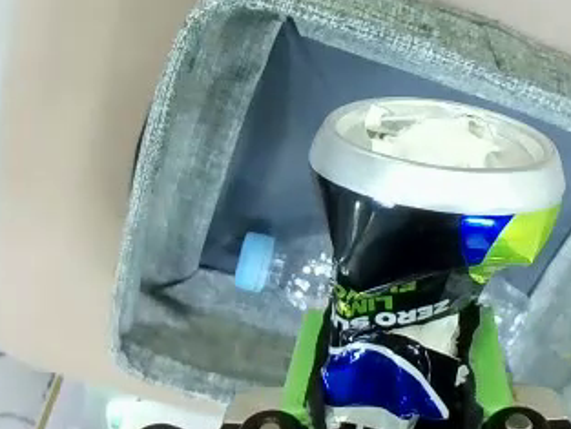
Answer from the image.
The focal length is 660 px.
| farther from camera (point (314, 11) vs point (145, 17)) | Point (145, 17). |
| deeper of point (249, 20) and point (247, 194) | Point (247, 194). |
| depth reading for point (256, 271) | 35 cm. |
| depth at point (373, 309) | 13 cm. |
